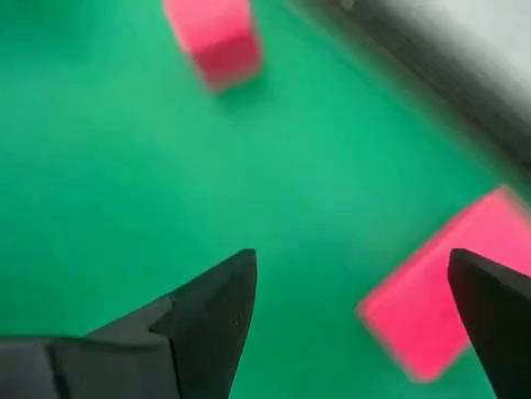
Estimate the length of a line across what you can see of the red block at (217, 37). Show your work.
True size ≈ 2.9 cm
Endpoints: (181, 47), (253, 28)
Size in the image = √((253 - 181)² + (47 - 28)²) = 74 px
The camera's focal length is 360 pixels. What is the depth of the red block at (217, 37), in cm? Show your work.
Depth = focal length · true size / size in the image = 360 · 2.9 / 74 = 14.1 cm
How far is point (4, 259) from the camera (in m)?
0.142
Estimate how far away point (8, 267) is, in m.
0.141
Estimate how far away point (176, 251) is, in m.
0.144
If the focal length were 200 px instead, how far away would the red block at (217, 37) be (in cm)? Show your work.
Depth = focal length · true size / size in the image = 200 · 2.9 / 74 = 7.8 cm
